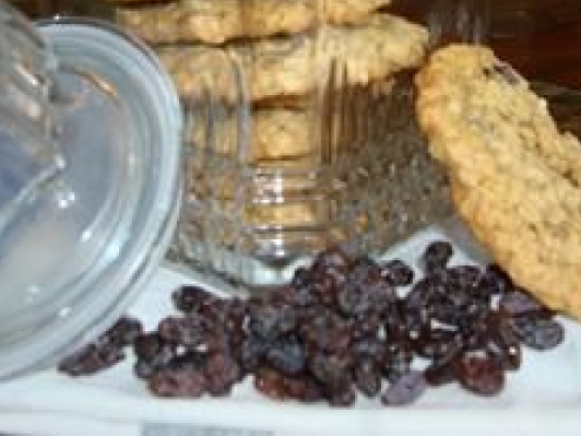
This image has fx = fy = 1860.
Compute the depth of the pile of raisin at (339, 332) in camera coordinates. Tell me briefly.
0.453 m, roughly.
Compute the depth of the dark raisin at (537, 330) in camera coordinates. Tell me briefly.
0.480 m, roughly.
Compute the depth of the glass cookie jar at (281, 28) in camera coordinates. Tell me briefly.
0.526 m, roughly.
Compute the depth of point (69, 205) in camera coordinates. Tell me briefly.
0.472 m, roughly.
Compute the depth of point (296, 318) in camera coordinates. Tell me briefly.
0.461 m, roughly.
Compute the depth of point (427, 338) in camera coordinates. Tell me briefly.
0.468 m, roughly.
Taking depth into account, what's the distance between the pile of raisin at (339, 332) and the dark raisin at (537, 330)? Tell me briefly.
About 0.059 m apart.
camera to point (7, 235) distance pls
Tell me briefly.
Approximately 0.459 m.
